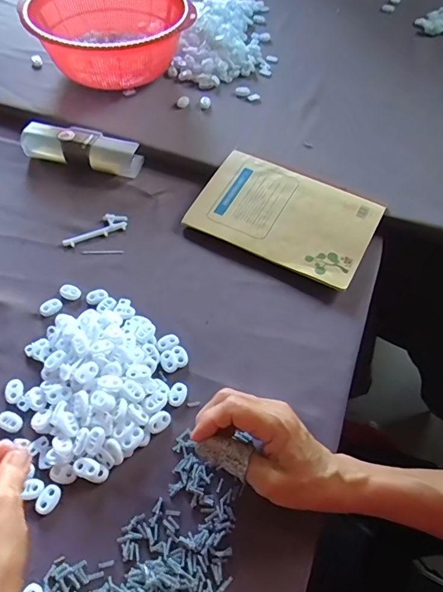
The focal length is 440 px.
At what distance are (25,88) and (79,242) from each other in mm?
337

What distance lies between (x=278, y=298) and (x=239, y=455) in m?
0.201

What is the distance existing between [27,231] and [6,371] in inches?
7.40

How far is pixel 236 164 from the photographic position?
1.891 feet

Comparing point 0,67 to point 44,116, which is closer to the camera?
point 44,116

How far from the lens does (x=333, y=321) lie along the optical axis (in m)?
0.458

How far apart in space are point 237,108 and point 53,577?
2.145ft

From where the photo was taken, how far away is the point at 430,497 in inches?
12.82

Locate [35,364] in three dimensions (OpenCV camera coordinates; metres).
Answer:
(-0.180, 0.066, 0.420)

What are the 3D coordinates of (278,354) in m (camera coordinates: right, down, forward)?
(0.058, 0.060, 0.440)

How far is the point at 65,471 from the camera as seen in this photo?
0.356m

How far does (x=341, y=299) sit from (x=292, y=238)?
95mm

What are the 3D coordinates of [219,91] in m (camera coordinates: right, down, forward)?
(-0.002, -0.323, 0.704)

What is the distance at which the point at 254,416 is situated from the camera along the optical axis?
12.37 inches

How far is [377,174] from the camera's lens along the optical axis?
2.470 ft

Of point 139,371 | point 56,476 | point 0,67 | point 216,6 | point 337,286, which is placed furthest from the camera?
point 216,6

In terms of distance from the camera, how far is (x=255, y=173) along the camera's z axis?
57.3 cm

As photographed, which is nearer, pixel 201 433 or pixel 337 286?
pixel 201 433

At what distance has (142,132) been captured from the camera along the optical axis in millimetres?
679

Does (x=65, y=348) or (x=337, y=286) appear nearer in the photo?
(x=65, y=348)

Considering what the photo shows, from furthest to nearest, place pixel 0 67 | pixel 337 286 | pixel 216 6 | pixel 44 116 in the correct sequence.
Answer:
pixel 216 6
pixel 0 67
pixel 44 116
pixel 337 286

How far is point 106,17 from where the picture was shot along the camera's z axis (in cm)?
75.1

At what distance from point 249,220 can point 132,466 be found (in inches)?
12.18
